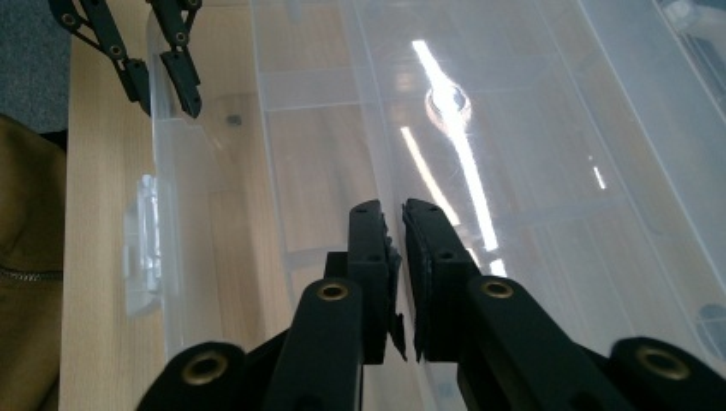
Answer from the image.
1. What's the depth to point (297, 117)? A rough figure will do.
0.33 m
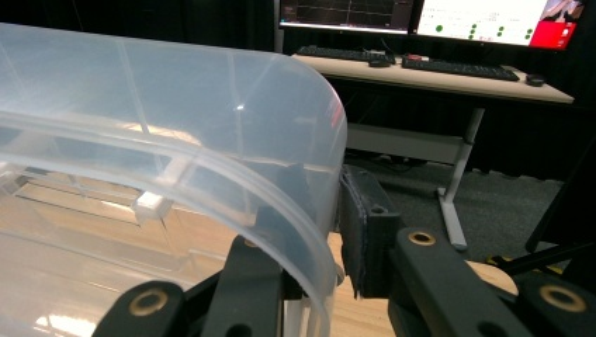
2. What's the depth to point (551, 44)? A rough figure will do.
1.28 m
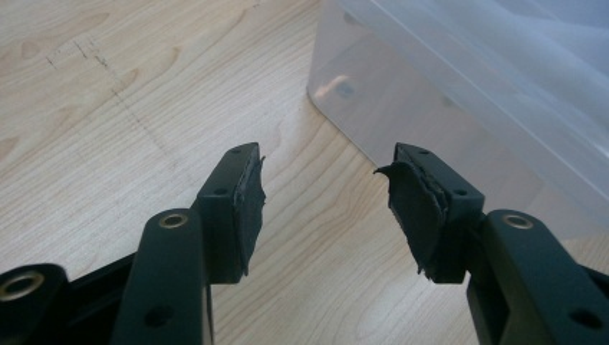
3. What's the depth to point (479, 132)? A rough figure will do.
0.13 m
